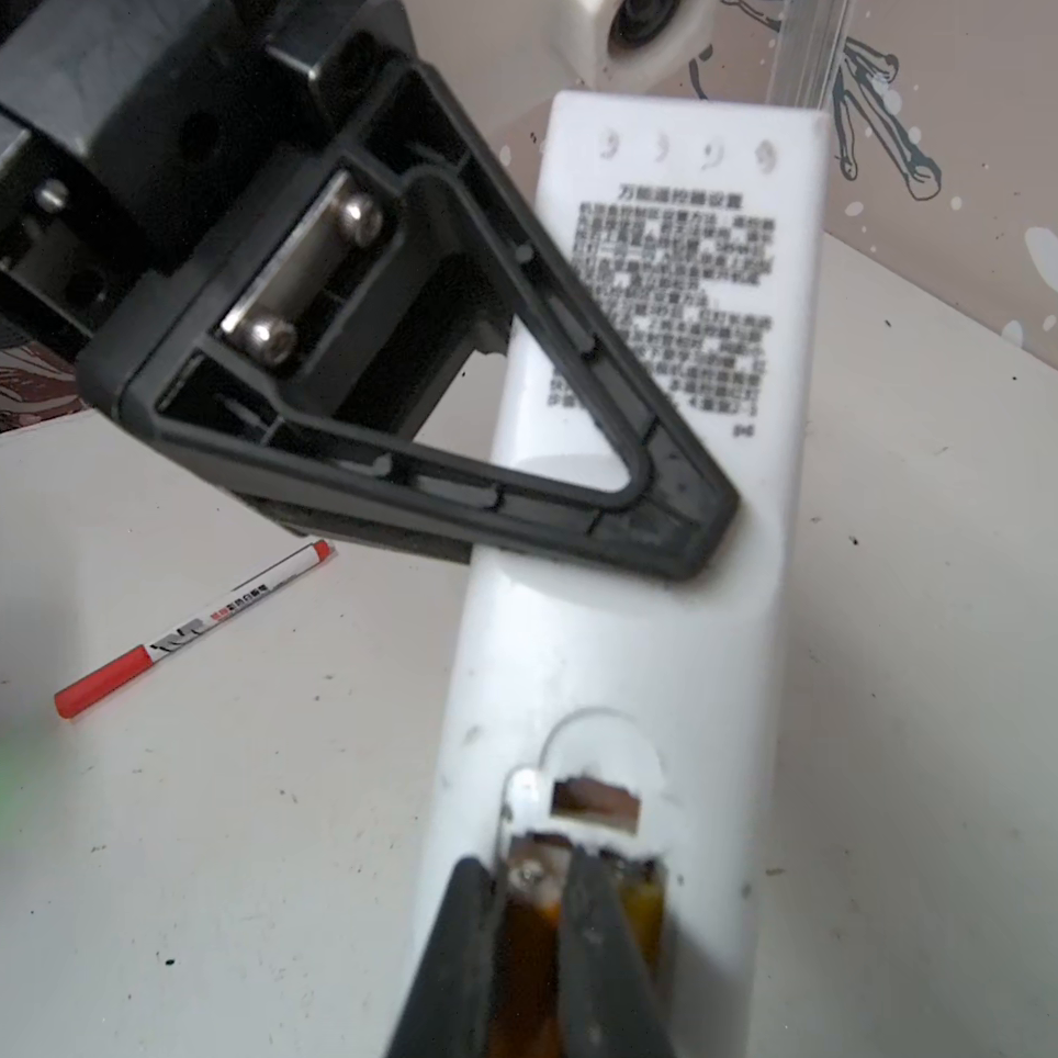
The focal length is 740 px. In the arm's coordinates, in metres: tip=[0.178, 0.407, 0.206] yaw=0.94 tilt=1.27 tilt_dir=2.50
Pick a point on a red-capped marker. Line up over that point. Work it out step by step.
Red-capped marker: pixel (184, 636)
Where the gripper would land: (521, 894)
Gap right in the image ~ -0.164 m
Gap up in the image ~ 0.181 m
Image right, in the arm's axes = (cos(yaw), sin(yaw)) = (cos(0.94), sin(0.94)) = (0.590, 0.808)
Image up, in the arm's axes = (-sin(yaw), cos(yaw)) = (-0.808, 0.590)
Move = gap right * image right + gap up * image up = -0.164 * (0.590, 0.808) + 0.181 * (-0.808, 0.590) = (-0.243, -0.026) m
Target = tip + move = (0.178, 0.407) + (-0.243, -0.026) = (-0.065, 0.381) m
Distance to move = sqrt((-0.243)**2 + (-0.026)**2) = 0.244 m
Lined up before moving (within 0.02 m)? 0.244 >= 0.02, so no
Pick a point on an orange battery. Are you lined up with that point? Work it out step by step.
Orange battery: pixel (522, 975)
Where the gripper would land: (521, 894)
Gap right in the image ~ 0.001 m
Gap up in the image ~ -0.008 m
Image right, in the arm's axes = (cos(yaw), sin(yaw)) = (cos(0.94), sin(0.94)) = (0.590, 0.808)
Image up, in the arm's axes = (-sin(yaw), cos(yaw)) = (-0.808, 0.590)
Move = gap right * image right + gap up * image up = 0.001 * (0.590, 0.808) + (-0.008) * (-0.808, 0.590) = (0.007, -0.004) m
Target = tip + move = (0.178, 0.407) + (0.007, -0.004) = (0.185, 0.403) m
Distance to move = sqrt(0.007**2 + (-0.004)**2) = 0.008 m
Lined up (within 0.02 m)? 0.008 < 0.02, so yes
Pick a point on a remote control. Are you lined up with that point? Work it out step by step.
Remote control: pixel (687, 325)
Where the gripper would land: (521, 894)
Gap right in the image ~ 0.027 m
Gap up in the image ~ 0.067 m
Image right, in the arm's axes = (cos(yaw), sin(yaw)) = (cos(0.94), sin(0.94)) = (0.590, 0.808)
Image up, in the arm's axes = (-sin(yaw), cos(yaw)) = (-0.808, 0.590)
Move = gap right * image right + gap up * image up = 0.027 * (0.590, 0.808) + 0.067 * (-0.808, 0.590) = (-0.038, 0.061) m
Target = tip + move = (0.178, 0.407) + (-0.038, 0.061) = (0.140, 0.468) m
Distance to move = sqrt((-0.038)**2 + 0.061**2) = 0.072 m
Lined up (within 0.02 m)? 0.072 >= 0.02, so no
